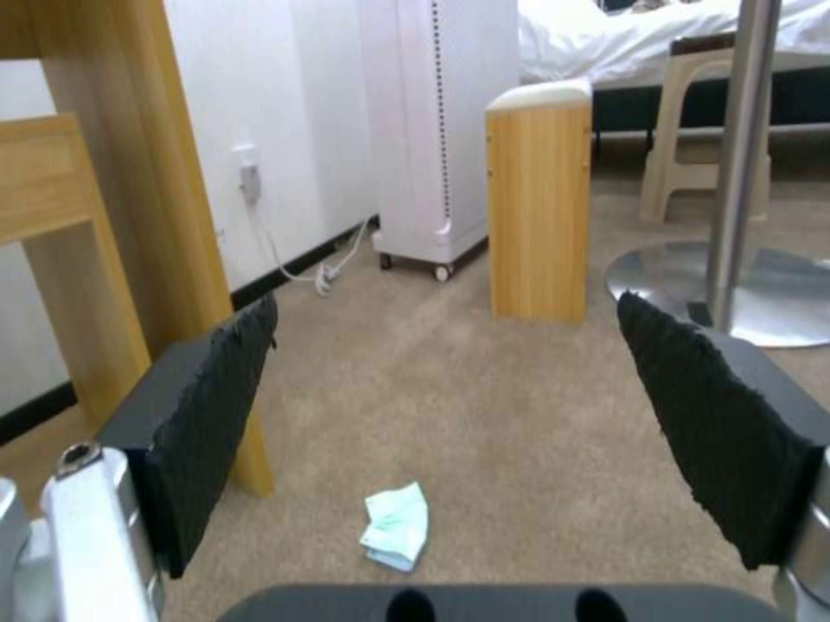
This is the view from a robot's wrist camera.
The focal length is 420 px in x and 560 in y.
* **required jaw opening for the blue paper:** 94 millimetres
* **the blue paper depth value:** 640 millimetres
